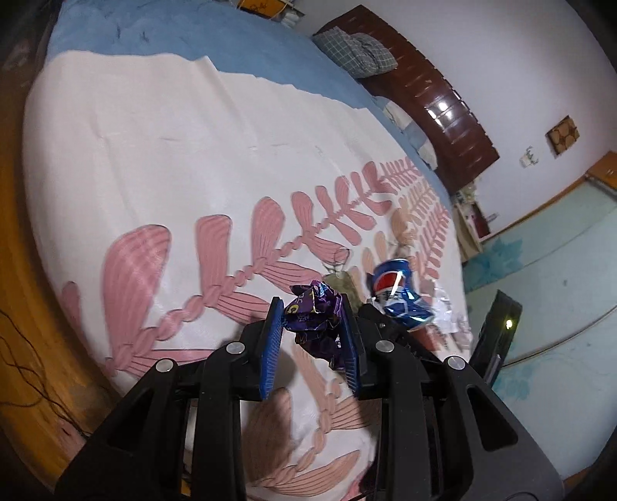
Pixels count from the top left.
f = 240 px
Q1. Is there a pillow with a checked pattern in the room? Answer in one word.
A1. Yes

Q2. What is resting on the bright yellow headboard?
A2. The headboard is dark reddish-brown, not yellow.

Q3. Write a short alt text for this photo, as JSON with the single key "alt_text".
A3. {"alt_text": "A black gripper over a bed with a leaf-patterned sheet and several crumpled items on it"}

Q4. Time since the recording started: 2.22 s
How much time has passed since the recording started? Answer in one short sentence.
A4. 2.22 seconds have passed since the recording started.

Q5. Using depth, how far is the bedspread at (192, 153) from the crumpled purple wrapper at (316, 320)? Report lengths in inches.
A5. 6.8 inches

